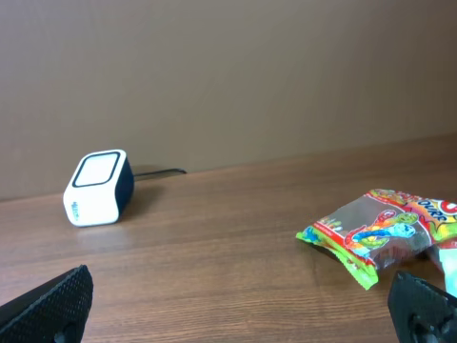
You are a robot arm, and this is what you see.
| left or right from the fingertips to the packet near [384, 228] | right |
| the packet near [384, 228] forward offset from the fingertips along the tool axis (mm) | 185 |
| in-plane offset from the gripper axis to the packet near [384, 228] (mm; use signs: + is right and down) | (142, 109) |
